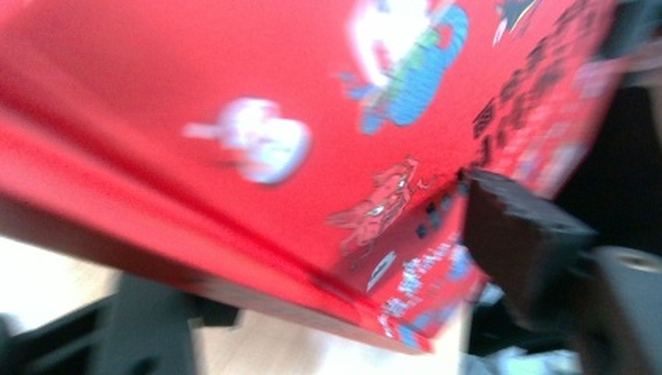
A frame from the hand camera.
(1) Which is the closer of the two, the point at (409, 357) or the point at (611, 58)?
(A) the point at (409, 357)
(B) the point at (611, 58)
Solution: (B) the point at (611, 58)
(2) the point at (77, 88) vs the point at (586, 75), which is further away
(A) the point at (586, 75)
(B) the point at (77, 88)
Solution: (A) the point at (586, 75)
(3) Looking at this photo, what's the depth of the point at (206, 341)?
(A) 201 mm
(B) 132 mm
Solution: (A) 201 mm
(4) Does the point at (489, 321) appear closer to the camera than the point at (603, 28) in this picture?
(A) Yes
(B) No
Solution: (B) No
